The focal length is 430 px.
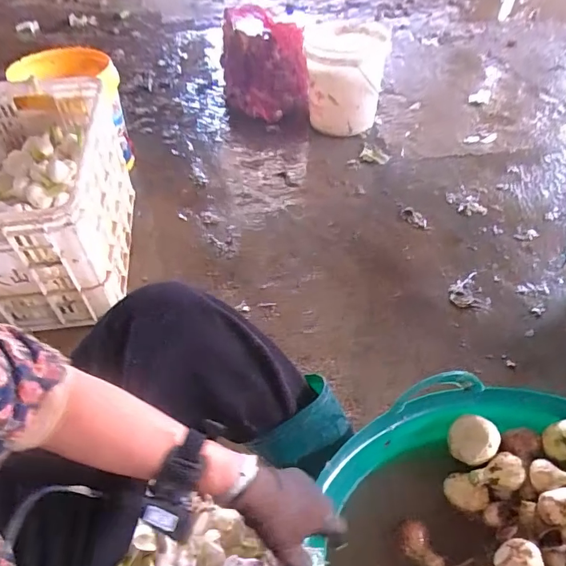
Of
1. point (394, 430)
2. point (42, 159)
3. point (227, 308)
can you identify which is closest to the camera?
point (227, 308)

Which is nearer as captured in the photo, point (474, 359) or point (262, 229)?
point (474, 359)

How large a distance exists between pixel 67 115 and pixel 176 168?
1.138ft

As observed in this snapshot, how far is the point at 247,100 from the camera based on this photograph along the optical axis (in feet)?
5.239

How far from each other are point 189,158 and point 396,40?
1.570 m

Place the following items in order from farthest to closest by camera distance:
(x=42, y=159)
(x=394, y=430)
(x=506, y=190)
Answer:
(x=506, y=190) → (x=42, y=159) → (x=394, y=430)

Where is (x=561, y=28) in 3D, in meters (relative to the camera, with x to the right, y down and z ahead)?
(1.312, -1.155, 2.310)

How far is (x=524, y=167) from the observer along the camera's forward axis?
1385mm

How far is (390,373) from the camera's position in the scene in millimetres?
843

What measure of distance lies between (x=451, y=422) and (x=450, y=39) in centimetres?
212.3

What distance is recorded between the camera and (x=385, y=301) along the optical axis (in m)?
0.973

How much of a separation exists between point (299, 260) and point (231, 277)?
17.3cm

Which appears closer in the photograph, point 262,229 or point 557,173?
point 262,229

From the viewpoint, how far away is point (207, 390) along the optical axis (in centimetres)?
48.0

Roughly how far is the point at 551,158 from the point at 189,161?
3.653 feet

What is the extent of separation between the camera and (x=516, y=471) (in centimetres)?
52.9

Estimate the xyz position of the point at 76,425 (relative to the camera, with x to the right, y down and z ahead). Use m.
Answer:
(-0.175, 0.122, 0.351)

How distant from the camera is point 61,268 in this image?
0.843 meters

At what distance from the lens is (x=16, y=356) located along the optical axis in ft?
0.950

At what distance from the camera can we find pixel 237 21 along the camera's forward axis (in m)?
1.764

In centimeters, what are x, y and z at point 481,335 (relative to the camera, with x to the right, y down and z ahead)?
(42.7, 12.1, 92.9)

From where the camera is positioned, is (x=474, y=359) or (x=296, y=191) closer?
(x=474, y=359)

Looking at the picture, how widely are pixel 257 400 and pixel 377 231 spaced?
770 mm
